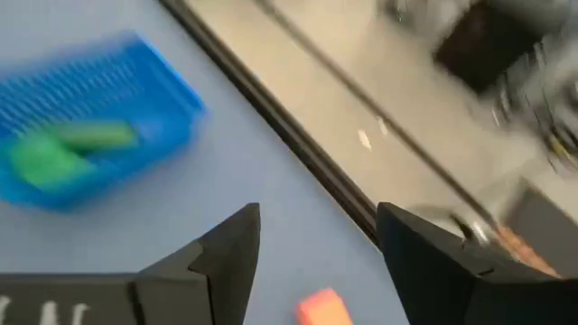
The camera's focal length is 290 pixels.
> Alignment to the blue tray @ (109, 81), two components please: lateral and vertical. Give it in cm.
The offset is 19cm left and 3cm up.
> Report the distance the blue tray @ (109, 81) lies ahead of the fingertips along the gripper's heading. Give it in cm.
19cm from the fingertips.
